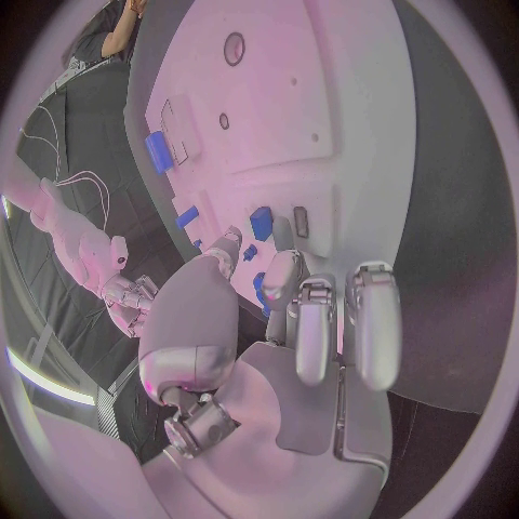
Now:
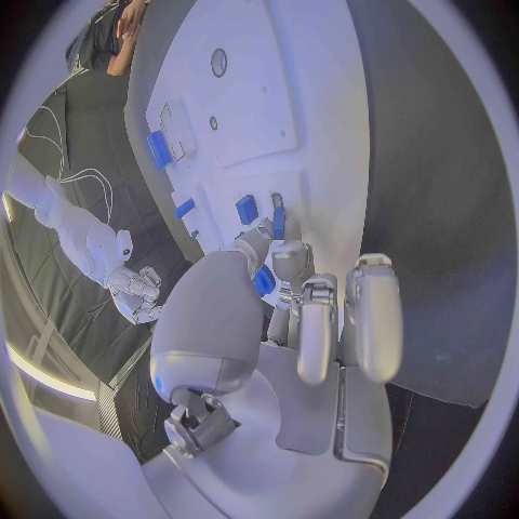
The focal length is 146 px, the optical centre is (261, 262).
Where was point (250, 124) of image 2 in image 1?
[272, 123]
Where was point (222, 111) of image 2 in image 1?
[235, 107]
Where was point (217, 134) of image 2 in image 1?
[228, 134]
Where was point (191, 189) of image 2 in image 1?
[195, 196]
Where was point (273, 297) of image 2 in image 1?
hidden
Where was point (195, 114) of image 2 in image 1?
[201, 111]
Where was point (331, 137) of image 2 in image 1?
[372, 148]
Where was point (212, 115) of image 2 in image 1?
[222, 111]
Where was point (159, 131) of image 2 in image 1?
[160, 132]
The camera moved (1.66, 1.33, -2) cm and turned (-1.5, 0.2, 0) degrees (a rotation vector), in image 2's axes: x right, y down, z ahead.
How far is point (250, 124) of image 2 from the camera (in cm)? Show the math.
Match in image 1: (272, 123)
Lens distortion: too large to triangulate
Depth by eye ≈ 10.2 cm
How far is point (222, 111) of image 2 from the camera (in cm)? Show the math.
Match in image 1: (235, 107)
Lens distortion: too large to triangulate
Depth by eye ≈ 10.9 cm
